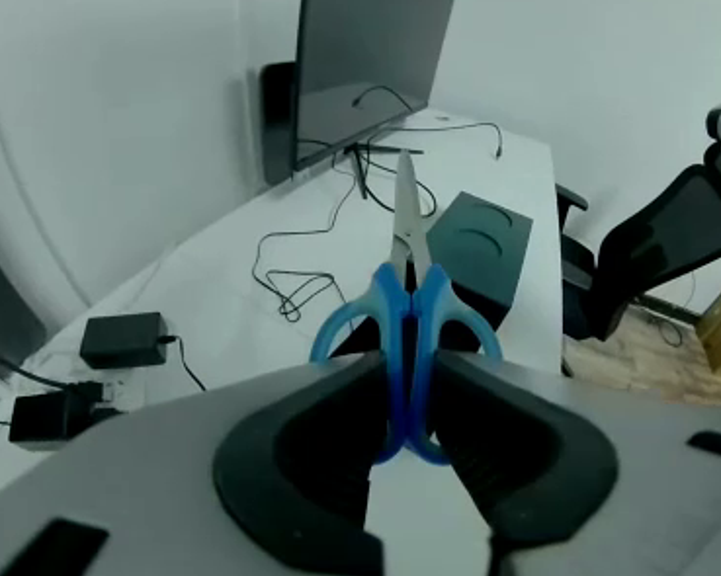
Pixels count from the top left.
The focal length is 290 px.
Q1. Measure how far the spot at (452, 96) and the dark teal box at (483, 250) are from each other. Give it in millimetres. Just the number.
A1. 1050

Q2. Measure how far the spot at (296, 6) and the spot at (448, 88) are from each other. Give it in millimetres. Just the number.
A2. 830

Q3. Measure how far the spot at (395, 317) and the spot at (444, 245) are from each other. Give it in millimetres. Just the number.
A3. 317

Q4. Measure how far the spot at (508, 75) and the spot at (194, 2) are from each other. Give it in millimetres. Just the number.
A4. 1153

